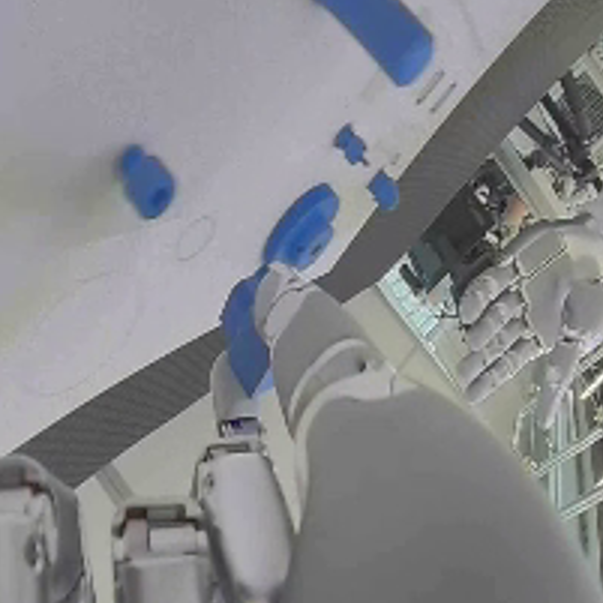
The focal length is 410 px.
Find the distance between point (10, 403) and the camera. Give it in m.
Estimated at 0.154 m.
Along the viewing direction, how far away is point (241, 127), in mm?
It's roughly 161 mm from the lens.
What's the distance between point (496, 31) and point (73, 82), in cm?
~28.9 cm
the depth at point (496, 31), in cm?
Its depth is about 26.7 cm.
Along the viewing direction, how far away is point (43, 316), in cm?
Looks like 14.2 cm.
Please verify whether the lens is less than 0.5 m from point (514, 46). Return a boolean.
True
